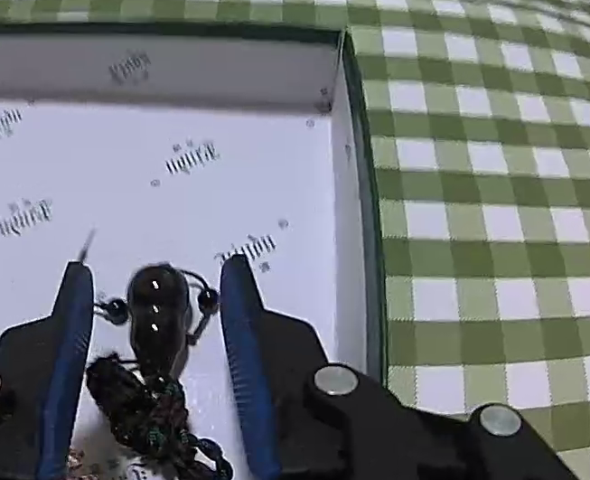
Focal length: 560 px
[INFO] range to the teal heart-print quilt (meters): not in view
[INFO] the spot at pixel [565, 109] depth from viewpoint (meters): 0.220
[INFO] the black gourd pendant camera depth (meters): 0.139
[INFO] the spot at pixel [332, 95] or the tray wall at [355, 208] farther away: spot at pixel [332, 95]
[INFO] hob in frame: no
